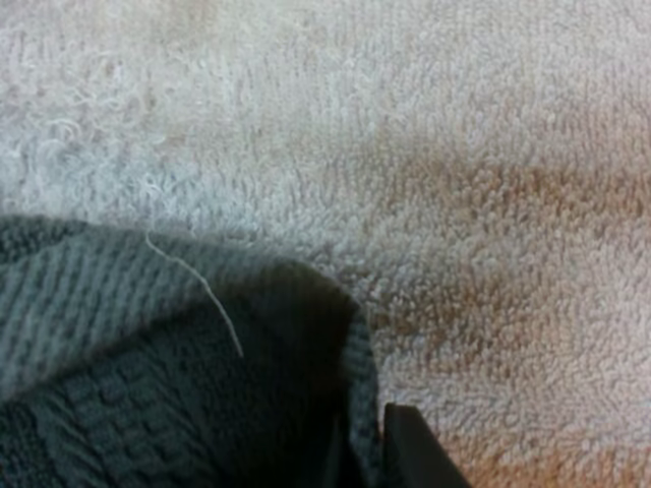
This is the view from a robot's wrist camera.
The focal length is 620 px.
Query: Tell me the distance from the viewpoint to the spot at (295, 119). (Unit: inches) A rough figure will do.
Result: 6
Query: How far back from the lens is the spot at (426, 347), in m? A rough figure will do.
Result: 0.14
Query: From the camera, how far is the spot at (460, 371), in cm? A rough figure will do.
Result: 14
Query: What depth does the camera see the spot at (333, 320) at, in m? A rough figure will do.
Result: 0.12
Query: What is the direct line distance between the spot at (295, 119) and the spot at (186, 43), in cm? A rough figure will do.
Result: 3
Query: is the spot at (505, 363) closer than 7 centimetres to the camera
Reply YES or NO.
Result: NO
